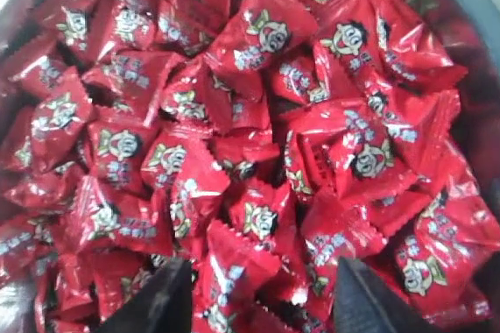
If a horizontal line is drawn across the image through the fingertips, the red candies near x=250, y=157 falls above it.
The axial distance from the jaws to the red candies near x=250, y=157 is 6 cm.
